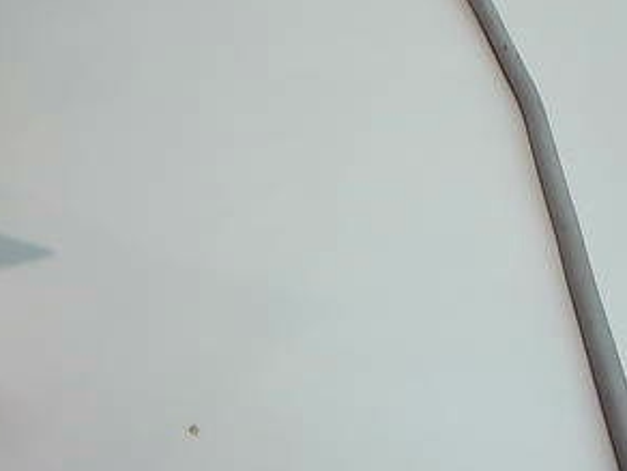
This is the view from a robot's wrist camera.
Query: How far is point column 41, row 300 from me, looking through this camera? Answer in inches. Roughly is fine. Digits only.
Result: 12
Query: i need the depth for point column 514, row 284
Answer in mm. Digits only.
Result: 272
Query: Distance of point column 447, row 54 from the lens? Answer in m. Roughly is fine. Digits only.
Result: 0.36
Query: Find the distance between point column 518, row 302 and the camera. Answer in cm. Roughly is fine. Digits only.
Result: 27
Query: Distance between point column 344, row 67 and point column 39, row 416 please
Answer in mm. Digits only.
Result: 166
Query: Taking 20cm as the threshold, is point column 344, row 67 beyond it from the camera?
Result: Yes
